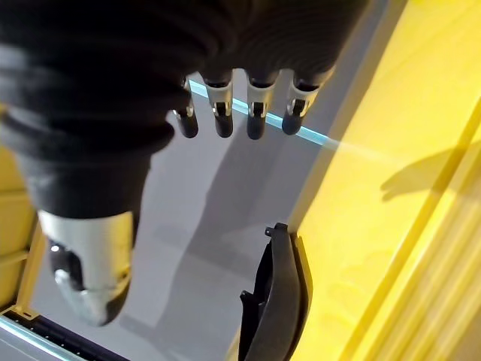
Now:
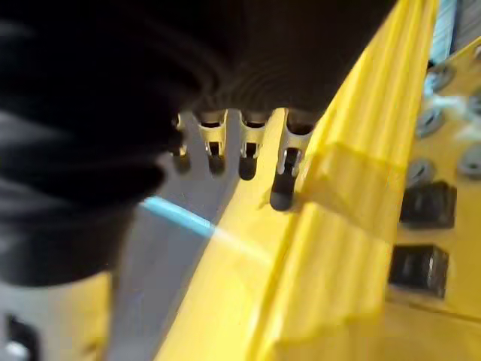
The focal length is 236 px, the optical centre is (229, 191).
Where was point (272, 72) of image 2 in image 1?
on the gripper
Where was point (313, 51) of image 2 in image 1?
on the gripper
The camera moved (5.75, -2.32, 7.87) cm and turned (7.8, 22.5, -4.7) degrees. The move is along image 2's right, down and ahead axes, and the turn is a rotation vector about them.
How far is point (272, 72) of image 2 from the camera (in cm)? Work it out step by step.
Same point in image 1: it moves with the camera, so can't triangulate
Depth ≈ 7.0 cm
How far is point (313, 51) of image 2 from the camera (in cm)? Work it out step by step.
Same point in image 1: it moves with the camera, so can't triangulate
Depth ≈ 6.4 cm
